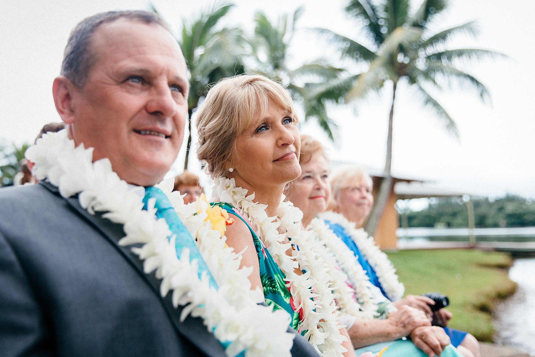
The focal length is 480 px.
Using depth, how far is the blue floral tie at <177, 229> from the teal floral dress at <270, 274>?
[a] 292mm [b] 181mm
a
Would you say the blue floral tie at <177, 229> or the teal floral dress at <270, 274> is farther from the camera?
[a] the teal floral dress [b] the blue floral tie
a
